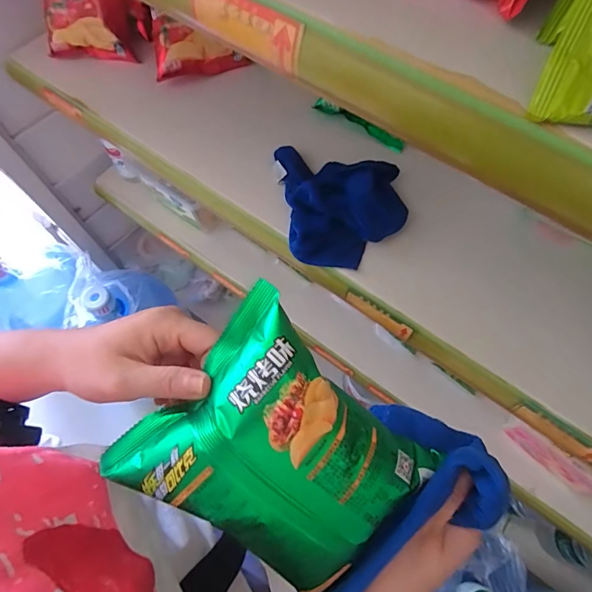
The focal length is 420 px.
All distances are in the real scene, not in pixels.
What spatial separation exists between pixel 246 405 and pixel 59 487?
4.75 inches

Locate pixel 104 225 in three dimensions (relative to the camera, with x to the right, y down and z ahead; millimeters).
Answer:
(-453, -167, 1010)

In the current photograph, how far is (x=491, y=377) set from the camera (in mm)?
455

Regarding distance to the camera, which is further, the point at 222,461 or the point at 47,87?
the point at 47,87

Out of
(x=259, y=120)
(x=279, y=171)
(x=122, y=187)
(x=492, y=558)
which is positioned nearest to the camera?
(x=279, y=171)

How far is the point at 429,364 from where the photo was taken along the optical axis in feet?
2.39

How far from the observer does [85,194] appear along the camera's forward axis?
920 millimetres

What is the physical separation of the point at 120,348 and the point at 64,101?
519mm

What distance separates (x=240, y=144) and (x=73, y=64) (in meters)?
0.27

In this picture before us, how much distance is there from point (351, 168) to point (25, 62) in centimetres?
51.2

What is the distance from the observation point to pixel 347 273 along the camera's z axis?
19.82 inches

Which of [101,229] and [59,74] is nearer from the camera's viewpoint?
[59,74]

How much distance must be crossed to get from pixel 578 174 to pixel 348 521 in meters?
0.23

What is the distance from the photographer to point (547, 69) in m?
0.21

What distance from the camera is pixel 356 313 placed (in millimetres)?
782

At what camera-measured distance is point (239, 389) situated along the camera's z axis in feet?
0.74

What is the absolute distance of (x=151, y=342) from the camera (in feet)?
0.83

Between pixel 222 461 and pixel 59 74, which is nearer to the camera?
pixel 222 461

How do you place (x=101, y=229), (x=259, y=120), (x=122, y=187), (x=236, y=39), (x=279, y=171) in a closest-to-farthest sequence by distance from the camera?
(x=236, y=39)
(x=279, y=171)
(x=259, y=120)
(x=122, y=187)
(x=101, y=229)

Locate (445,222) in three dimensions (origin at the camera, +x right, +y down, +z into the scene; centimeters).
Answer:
(19.5, -9.5, 53.9)

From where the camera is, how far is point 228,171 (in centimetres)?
66.6

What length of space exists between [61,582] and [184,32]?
614 millimetres

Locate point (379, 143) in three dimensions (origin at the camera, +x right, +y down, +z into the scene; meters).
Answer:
(0.117, -0.215, 0.586)
